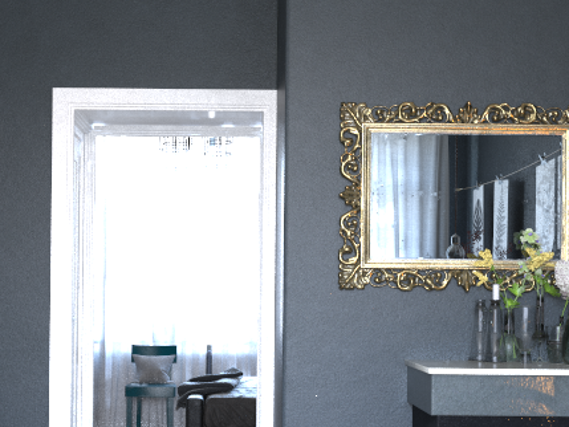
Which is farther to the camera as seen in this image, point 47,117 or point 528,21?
point 47,117

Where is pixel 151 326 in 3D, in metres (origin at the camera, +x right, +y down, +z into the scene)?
(-1.19, 1.02, 10.47)

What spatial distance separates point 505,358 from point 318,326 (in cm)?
76

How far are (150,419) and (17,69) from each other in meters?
5.10

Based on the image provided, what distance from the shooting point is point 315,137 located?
491 centimetres

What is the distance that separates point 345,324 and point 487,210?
75 cm

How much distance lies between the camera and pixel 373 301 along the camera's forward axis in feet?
16.0

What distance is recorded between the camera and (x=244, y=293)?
10.5 metres

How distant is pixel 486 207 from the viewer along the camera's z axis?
16.0ft

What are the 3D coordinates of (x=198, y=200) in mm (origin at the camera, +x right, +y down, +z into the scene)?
(-773, -110, 10526)

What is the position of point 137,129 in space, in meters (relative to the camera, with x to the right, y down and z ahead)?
(-0.87, -0.49, 6.94)

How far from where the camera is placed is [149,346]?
34.0ft

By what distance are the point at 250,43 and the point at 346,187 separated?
151 centimetres

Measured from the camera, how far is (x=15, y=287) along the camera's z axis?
5.94 metres

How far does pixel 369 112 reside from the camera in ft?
16.1

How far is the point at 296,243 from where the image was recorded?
16.0 ft

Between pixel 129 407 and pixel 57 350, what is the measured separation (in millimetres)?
4033

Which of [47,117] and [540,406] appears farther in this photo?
[47,117]

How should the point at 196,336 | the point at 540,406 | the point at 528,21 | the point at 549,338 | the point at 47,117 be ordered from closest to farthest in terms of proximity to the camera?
the point at 540,406, the point at 549,338, the point at 528,21, the point at 47,117, the point at 196,336

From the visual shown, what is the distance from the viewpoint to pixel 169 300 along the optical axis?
1047cm

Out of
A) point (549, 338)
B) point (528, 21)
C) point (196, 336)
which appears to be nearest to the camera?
point (549, 338)

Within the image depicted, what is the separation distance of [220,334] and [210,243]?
0.95 m

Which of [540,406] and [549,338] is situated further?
[549,338]
